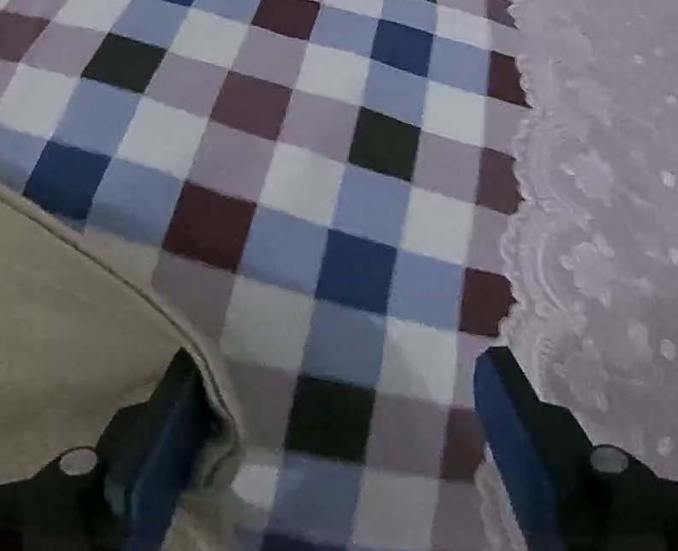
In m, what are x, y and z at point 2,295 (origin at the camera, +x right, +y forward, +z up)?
(-0.092, 0.123, -0.008)

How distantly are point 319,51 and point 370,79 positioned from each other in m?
0.023

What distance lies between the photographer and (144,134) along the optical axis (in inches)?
6.28

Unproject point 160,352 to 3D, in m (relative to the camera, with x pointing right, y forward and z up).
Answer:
(-0.046, 0.131, -0.021)

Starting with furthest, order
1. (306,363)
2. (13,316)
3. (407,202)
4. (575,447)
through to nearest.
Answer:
(407,202) → (306,363) → (13,316) → (575,447)

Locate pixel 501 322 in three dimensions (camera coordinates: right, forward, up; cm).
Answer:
(5.5, 17.5, -1.7)

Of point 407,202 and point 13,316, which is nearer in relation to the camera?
point 13,316

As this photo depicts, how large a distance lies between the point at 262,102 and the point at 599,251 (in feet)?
0.470

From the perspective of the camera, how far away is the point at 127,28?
0.557ft

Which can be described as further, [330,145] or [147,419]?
[330,145]

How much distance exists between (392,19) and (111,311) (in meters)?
0.164

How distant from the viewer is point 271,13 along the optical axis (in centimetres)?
19.1

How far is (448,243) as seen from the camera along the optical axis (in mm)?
179

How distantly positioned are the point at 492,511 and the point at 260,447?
0.249ft

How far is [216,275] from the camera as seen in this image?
15.5 cm

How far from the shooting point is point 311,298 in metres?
0.162

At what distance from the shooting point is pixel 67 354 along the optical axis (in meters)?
0.125

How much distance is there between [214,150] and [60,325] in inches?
2.98

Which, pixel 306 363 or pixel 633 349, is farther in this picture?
pixel 633 349

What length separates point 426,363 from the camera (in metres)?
0.164

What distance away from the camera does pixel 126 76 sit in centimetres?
16.4

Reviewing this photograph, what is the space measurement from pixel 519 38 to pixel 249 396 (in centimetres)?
19.9

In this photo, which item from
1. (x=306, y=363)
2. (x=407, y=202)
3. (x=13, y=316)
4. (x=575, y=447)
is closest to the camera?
(x=575, y=447)
